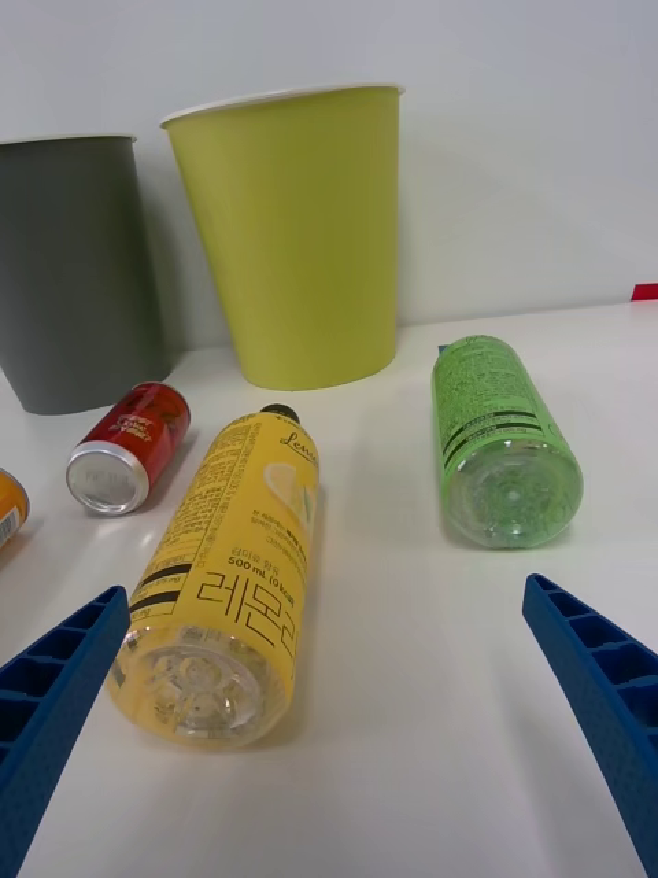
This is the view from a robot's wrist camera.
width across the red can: 2.0 in.
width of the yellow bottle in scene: 2.3 in.
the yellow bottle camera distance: 6.5 in.
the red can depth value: 12.7 in.
